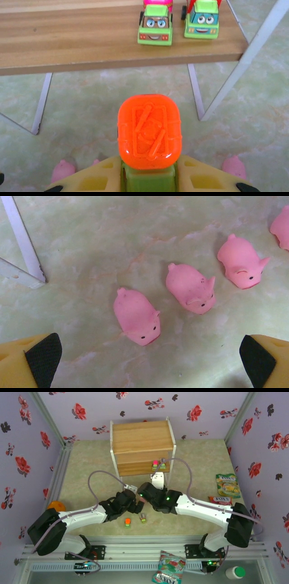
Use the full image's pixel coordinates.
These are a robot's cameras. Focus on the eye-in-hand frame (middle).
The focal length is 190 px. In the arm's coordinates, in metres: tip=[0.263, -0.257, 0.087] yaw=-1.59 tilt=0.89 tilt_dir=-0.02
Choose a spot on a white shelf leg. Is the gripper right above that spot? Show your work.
White shelf leg: at (19, 239)
Where the gripper would land: (150, 336)
Error right in the picture ≈ -0.139 m
Error up in the picture ≈ 0.094 m
Picture right, in the arm's axes = (cos(yaw), sin(yaw)) = (cos(-1.59), sin(-1.59)) = (-0.019, -1.000)
Picture up, in the arm's axes = (-sin(yaw), cos(yaw)) = (1.000, -0.019)
Move = error right × picture right + error up × picture up = -0.139 × (-0.019, -1.000) + 0.094 × (1.000, -0.019) = (0.097, 0.137) m
Goal = tip + move = (0.263, -0.257) + (0.097, 0.137) = (0.360, -0.120) m
Length of the move = √(0.097² + 0.137²) = 0.168 m
Lined up (within 0.02 m)? 0.168 ≥ 0.02, so no
